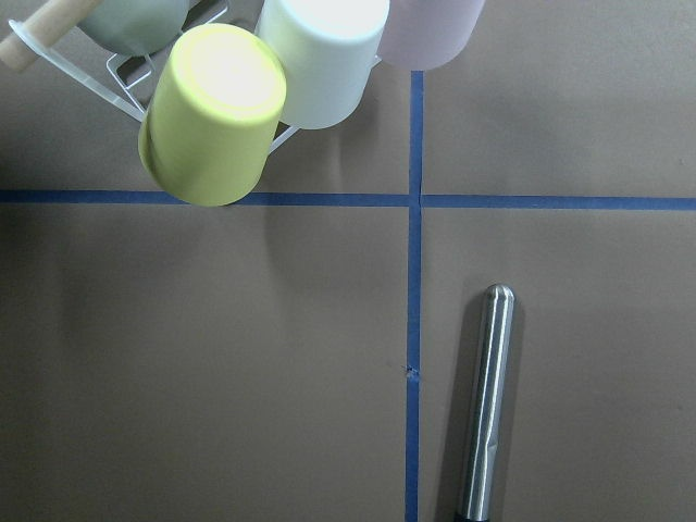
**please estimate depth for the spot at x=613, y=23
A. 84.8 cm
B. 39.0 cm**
B

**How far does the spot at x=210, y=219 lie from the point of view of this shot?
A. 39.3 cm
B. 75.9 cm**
A

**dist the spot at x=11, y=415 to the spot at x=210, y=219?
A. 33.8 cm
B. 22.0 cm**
B

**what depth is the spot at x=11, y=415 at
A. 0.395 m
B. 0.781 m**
A

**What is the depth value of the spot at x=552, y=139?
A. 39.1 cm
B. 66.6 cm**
A

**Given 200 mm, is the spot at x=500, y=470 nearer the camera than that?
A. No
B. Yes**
A

